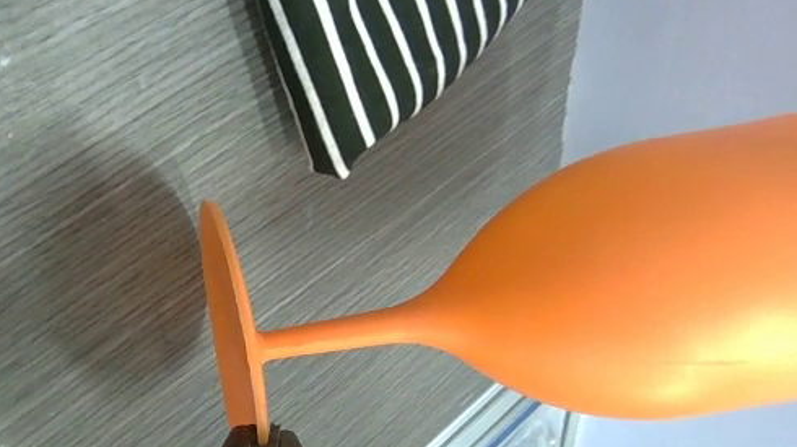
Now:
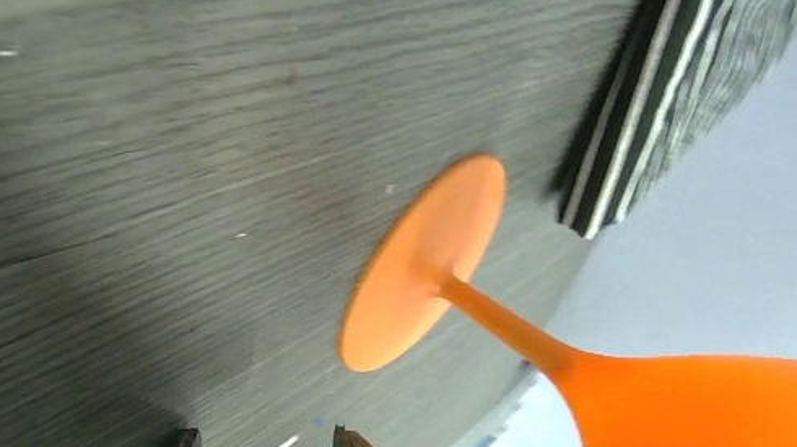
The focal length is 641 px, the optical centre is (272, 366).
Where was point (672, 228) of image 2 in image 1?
[699, 58]
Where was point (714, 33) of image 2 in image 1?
out of view
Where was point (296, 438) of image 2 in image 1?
out of view
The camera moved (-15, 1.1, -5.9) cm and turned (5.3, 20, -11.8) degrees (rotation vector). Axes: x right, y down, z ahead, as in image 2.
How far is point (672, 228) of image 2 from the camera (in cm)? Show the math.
Match in image 1: (699, 58)
Lens distortion: small
Without the rotation = (699, 58) rotated by (-5.3, -20, 11.8) degrees = (458, 224)
Disparity in x = 458 - 672 = -214 px
Pixels from centre = 458 - 272 = 186 px
Depth = (focal length * move right - pixels from centre * move ahead) / disparity = (641 * (-15) - 186 * (-5.9)) / (-214) = (-9615 - (-1097.4)) / (-214) = -8517.6 / (-214) = 39.8 cm
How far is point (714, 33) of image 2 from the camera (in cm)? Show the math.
Match in image 1: out of view, so can't triangulate
Depth by eye: about 19.8 cm
